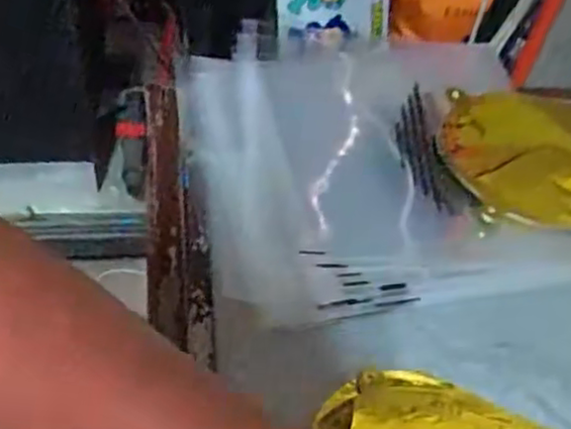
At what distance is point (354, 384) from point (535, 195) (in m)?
0.199

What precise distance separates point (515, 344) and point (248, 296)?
0.509 feet

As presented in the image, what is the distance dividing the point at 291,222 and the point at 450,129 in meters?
0.151

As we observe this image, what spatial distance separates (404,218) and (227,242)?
116 mm

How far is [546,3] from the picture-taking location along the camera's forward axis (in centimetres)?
92.1

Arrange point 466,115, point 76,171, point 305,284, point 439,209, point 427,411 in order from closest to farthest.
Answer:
point 427,411, point 305,284, point 439,209, point 466,115, point 76,171

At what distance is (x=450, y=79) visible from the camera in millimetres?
537

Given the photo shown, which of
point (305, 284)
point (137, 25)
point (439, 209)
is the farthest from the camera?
point (137, 25)

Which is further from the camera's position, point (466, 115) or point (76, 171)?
point (76, 171)

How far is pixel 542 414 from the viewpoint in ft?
1.256

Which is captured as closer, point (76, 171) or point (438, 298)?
point (438, 298)

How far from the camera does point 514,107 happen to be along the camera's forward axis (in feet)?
1.715

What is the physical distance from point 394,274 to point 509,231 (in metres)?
0.092

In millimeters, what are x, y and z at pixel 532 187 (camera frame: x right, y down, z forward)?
(168, -18, 481)

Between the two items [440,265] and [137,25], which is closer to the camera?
[440,265]

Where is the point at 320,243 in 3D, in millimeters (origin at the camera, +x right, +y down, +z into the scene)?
(21, 17, 422)

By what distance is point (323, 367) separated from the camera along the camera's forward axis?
1.239 feet

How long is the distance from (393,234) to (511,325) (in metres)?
0.088

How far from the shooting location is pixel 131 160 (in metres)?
1.207

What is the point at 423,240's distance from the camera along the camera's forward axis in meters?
0.445

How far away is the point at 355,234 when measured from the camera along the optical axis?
0.432m

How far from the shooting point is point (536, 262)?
44.6 centimetres

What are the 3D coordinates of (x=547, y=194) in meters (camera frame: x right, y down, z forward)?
(0.178, -0.013, 0.481)
